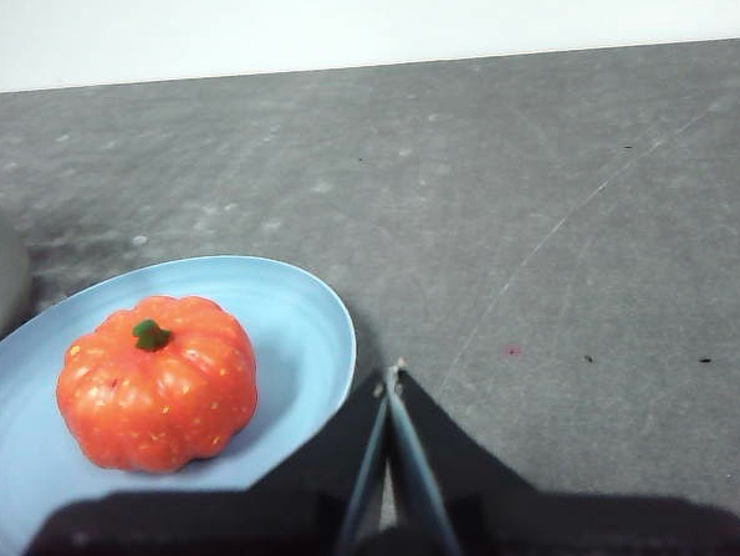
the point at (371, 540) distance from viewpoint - 0.075 m
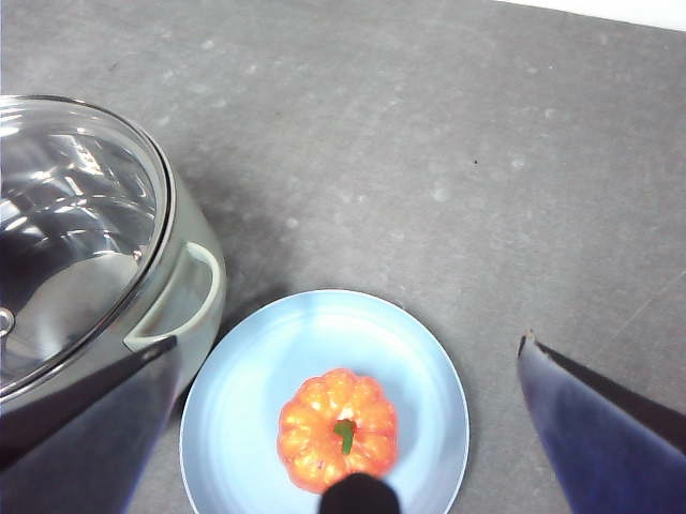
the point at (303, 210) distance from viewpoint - 0.469 m
